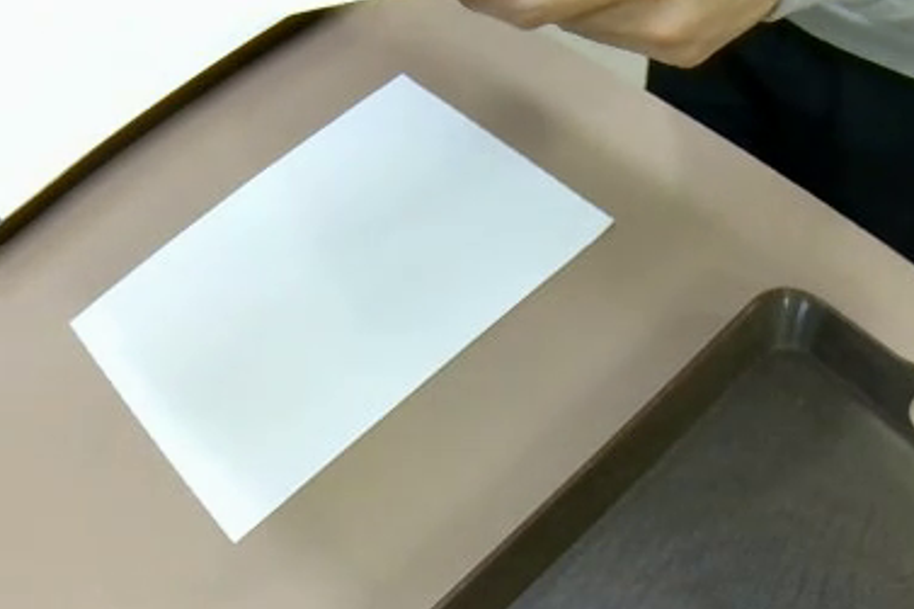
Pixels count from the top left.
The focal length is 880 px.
[request] Check this for me: is the paper at x=282, y=326 wider than 100 mm?
[reply] yes
[request] Does the paper at x=282, y=326 have to shift right or left so it's in the horizontal middle of the photo?
[reply] right
